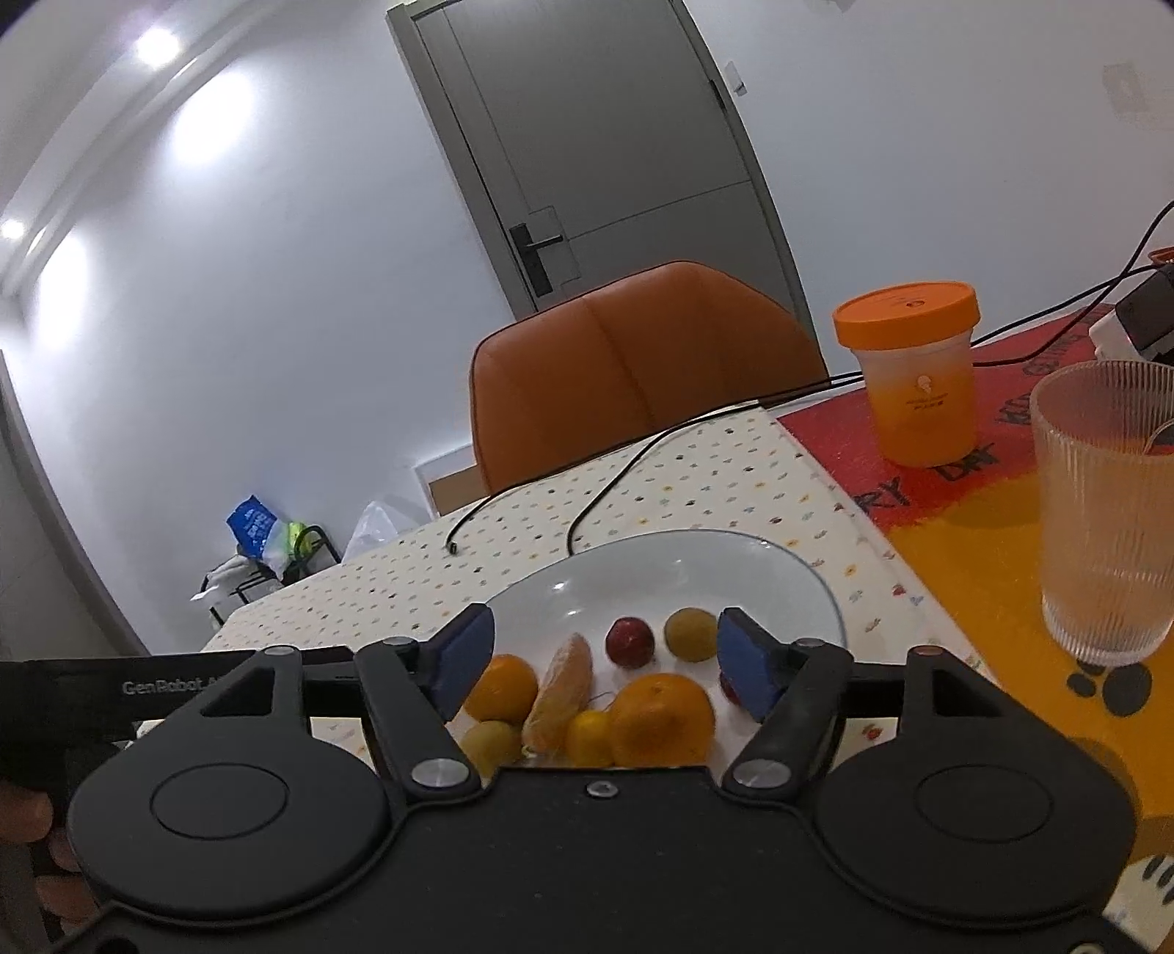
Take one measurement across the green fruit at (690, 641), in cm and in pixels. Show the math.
Physical span: about 2.5 cm
Endpoints: (690, 607), (690, 662)
Span in pixels = 662 - 607 = 55 px
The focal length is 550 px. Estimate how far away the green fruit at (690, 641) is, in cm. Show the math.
Distance = focal length * physical span / span in pixels = 550 * 2.5 / 55 = 25.0 cm
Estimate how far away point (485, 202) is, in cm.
147.4
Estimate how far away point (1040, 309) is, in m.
0.59
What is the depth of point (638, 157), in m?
1.43
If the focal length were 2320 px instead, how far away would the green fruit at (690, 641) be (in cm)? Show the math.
Distance = focal length * physical span / span in pixels = 2320 * 2.5 / 55 = 105.5 cm
